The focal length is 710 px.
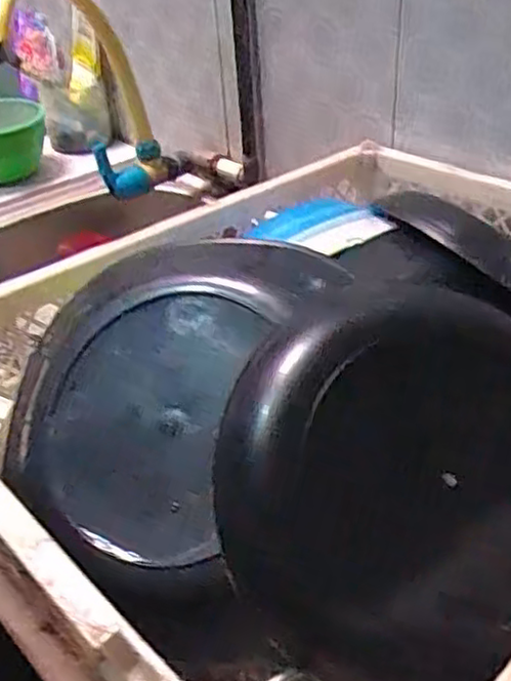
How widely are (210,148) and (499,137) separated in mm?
392

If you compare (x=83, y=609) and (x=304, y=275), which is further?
(x=304, y=275)

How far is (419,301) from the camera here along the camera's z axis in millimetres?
400

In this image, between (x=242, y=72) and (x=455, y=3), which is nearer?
(x=455, y=3)

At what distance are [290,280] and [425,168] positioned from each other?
31.5cm

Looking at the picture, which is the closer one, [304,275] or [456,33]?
[304,275]

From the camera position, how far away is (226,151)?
0.891 m

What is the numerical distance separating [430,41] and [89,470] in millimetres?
478

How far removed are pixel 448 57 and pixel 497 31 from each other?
47mm

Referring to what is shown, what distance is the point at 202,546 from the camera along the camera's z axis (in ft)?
1.188

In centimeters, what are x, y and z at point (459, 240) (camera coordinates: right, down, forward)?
(13.1, -6.4, 46.0)

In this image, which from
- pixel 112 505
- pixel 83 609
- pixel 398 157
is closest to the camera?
pixel 83 609

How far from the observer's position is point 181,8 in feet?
2.793

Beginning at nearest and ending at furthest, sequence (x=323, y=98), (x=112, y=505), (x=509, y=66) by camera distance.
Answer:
(x=112, y=505) < (x=509, y=66) < (x=323, y=98)

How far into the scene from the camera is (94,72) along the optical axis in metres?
1.013

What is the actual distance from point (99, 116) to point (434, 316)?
0.817 m

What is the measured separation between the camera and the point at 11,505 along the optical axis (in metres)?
0.321

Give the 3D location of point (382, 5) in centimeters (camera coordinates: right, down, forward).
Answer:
(11.5, -30.3, 66.1)

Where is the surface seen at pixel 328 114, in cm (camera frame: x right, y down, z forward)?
(7.6, -23.5, 75.7)

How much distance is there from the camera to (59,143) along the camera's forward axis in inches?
40.32

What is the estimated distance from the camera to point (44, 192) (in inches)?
36.33

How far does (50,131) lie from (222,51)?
0.309m

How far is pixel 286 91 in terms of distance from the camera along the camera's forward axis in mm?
792
